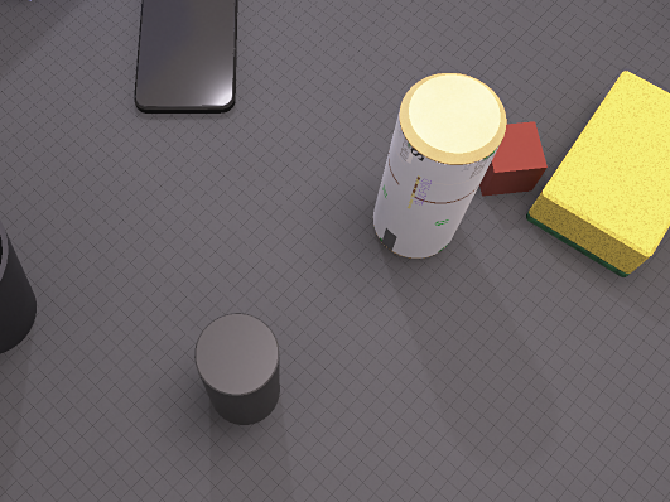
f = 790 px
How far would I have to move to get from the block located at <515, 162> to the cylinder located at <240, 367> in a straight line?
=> roughly 8.9 inches
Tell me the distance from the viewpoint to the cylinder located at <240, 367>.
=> roughly 15.4 inches
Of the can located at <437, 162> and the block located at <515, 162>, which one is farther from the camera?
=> the block
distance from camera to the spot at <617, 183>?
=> roughly 19.6 inches
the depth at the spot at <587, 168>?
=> roughly 19.7 inches
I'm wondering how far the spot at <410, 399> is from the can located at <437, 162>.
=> roughly 6.2 inches
